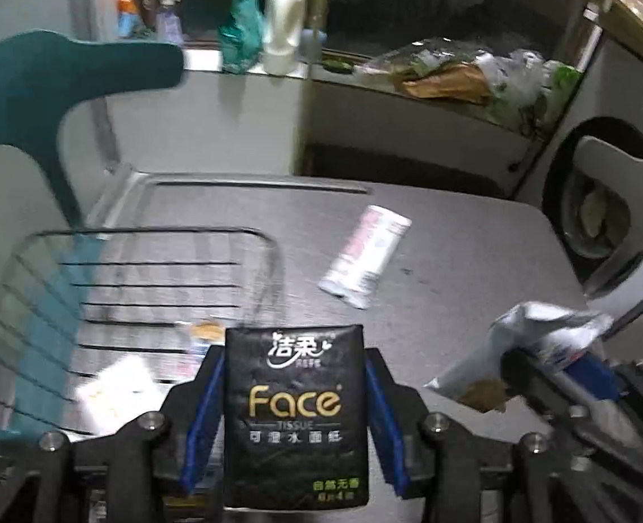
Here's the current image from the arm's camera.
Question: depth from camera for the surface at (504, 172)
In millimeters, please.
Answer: Roughly 971 mm.

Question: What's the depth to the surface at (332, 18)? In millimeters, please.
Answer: Roughly 845 mm.

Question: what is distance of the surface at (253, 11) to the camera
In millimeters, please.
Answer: Roughly 666 mm.

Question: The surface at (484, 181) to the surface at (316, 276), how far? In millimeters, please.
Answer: Roughly 887 mm.

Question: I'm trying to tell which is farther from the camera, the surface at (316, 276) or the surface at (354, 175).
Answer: The surface at (354, 175).

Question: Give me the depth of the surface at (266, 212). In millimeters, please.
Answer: Roughly 400 mm.

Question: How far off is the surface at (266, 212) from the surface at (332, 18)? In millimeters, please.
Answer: Roughly 806 mm.

